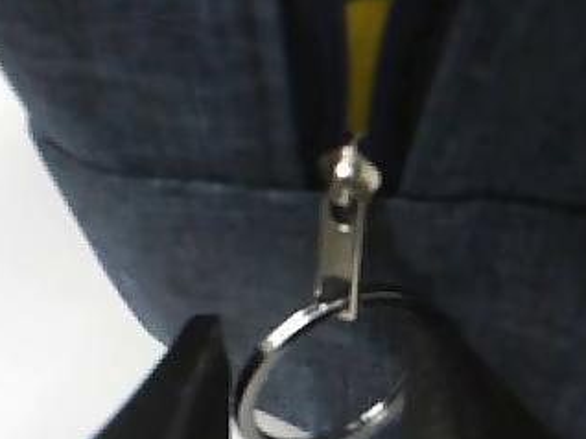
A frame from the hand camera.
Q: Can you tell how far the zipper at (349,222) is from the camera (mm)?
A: 106 millimeters.
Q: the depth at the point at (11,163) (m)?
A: 0.248 meters.
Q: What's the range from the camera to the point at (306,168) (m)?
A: 0.103 meters.
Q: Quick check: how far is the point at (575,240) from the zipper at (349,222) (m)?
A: 0.026 meters.
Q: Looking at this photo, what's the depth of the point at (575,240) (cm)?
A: 10.0 centimeters.
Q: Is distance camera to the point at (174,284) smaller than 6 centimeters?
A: No.
